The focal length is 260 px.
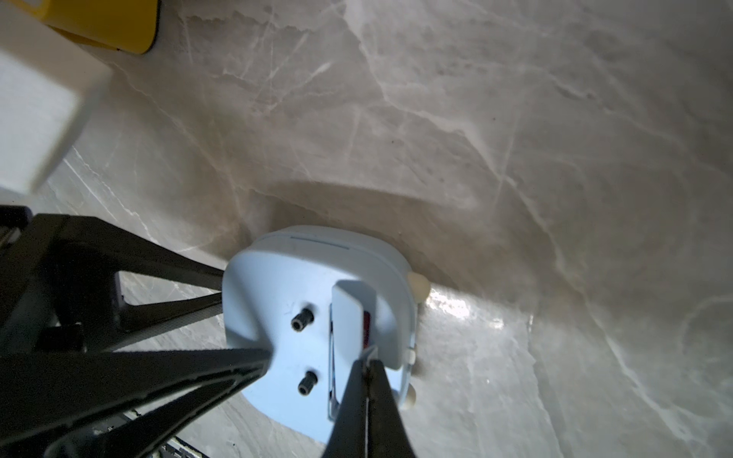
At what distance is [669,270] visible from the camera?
0.315 feet

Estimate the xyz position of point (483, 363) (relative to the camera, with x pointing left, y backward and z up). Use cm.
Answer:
(-5.9, -12.9, -6.3)

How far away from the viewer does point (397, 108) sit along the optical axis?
114mm

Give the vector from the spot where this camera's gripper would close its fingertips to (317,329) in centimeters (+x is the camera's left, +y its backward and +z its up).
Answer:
(2.1, -1.3, 1.1)

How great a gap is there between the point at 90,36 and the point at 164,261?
0.373 ft

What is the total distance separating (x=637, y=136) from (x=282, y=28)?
0.493ft

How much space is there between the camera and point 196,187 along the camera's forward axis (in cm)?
16.5

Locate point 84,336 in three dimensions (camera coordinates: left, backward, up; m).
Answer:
(0.133, -0.122, -0.048)

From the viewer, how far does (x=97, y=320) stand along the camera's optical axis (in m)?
0.121

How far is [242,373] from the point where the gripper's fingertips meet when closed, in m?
0.058

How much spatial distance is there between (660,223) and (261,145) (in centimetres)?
17.6

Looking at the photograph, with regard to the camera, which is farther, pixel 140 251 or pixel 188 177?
pixel 188 177

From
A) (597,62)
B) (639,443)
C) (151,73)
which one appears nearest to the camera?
(597,62)

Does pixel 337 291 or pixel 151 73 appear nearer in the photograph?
pixel 337 291

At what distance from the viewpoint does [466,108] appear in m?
0.105

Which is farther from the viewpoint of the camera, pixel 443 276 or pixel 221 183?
pixel 221 183

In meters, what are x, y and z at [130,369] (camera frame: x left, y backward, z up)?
(0.075, -0.083, -0.042)

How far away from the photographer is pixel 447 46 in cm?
10.2

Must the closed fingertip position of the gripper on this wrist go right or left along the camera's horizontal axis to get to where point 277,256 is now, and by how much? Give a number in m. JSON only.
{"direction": "left", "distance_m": 0.036}

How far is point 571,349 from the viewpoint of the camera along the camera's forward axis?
0.373ft

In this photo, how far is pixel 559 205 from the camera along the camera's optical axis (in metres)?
0.103

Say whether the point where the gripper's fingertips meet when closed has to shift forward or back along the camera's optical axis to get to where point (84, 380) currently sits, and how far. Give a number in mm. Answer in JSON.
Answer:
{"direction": "back", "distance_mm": 21}

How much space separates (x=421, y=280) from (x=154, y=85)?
0.189m

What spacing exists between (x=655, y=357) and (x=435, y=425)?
106 mm

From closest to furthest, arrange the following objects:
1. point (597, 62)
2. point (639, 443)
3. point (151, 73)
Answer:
point (597, 62) < point (639, 443) < point (151, 73)

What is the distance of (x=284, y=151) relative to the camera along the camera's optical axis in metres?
0.137

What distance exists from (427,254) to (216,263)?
141mm
